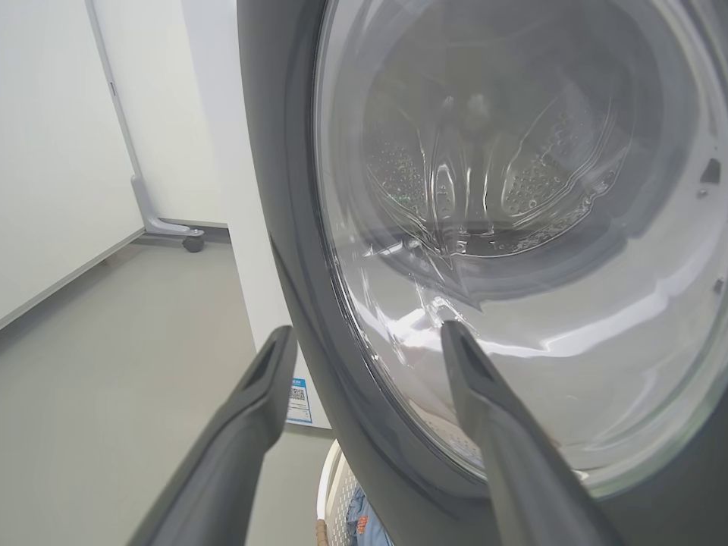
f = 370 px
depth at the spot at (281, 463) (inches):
20.1
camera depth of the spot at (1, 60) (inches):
25.3
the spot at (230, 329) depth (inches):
29.5
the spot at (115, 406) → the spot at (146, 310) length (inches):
10.3
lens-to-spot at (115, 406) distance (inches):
23.0
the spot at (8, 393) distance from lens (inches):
23.5
